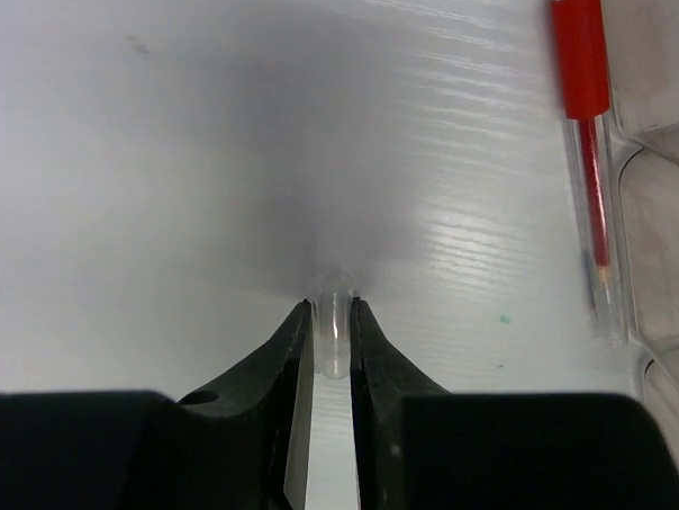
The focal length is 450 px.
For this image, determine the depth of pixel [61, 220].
14.7 centimeters
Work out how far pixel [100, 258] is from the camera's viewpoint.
15.4 centimeters
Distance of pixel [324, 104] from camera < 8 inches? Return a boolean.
true
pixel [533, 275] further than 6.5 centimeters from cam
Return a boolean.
true
